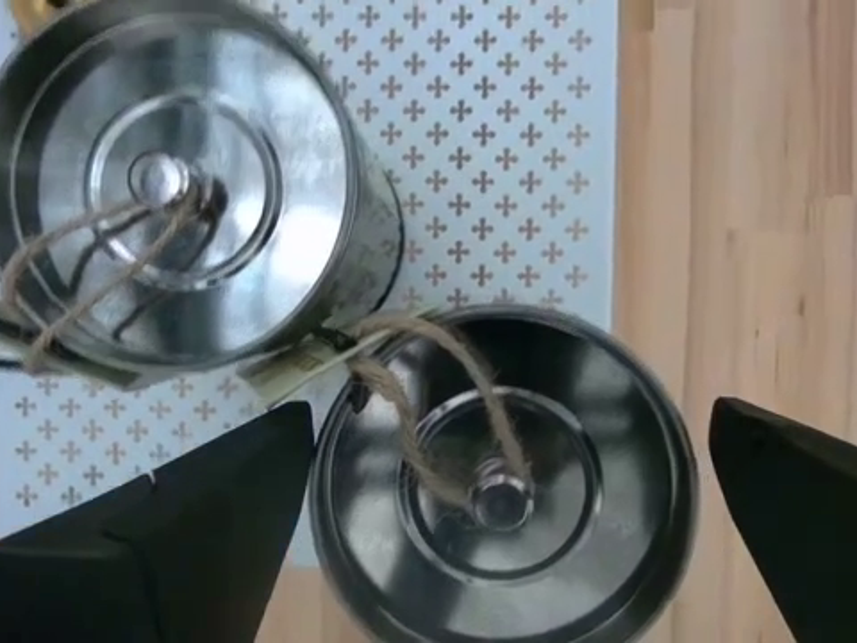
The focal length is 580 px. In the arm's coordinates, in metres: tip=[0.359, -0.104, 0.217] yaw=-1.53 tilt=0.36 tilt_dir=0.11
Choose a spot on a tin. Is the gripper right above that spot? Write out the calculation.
Tin: pixel (495, 472)
Going straight down, the gripper lands at: (517, 424)
Error right in the image ≈ -0.004 m
Error up in the image ≈ -0.009 m
Image right, in the arm's axes = (cos(yaw), sin(yaw)) = (cos(-1.53), sin(-1.53)) = (0.041, -0.999)
Image up, in the arm's axes = (-sin(yaw), cos(yaw)) = (0.999, 0.041)
Move = error right · image right + error up · image up = -0.004 · (0.041, -0.999) + (-0.009) · (0.999, 0.041) = (-0.009, 0.004) m
Goal = tip + move = (0.359, -0.104) + (-0.009, 0.004) = (0.350, -0.100) m
Distance to move = √((-0.009)² + 0.004²) = 0.010 m
Lined up (within 0.02 m)? 0.010 < 0.02, so yes
